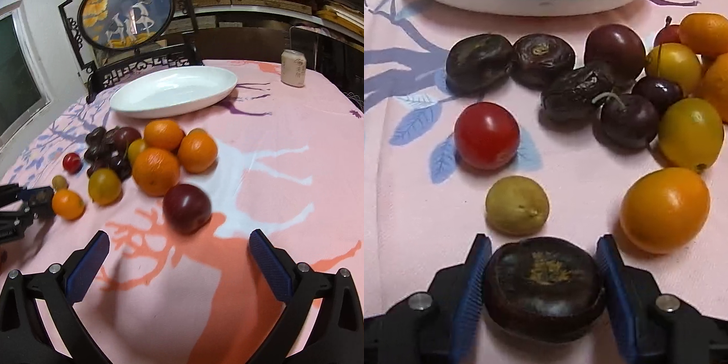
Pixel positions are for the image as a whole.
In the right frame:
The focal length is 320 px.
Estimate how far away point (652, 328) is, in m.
0.070
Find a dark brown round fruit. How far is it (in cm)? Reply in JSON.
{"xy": [545, 285], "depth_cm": 9.3}
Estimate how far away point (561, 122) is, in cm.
17.4
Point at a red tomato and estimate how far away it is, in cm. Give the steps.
Pixel: (486, 135)
Opposite edges: (487, 102), (487, 173)
Apparent size = 173 - 102 = 71 px
Physical size ≈ 3.2 cm
Depth = focal length × physical size / apparent size = 320 × 3.2 / 71 = 14.4 cm
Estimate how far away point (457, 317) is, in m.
0.075
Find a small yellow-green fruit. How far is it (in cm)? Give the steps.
Pixel: (517, 205)
Opposite edges: (485, 206), (549, 206)
Apparent size = 549 - 485 = 64 px
Physical size ≈ 2.5 cm
Depth = focal length × physical size / apparent size = 320 × 2.5 / 64 = 12.5 cm
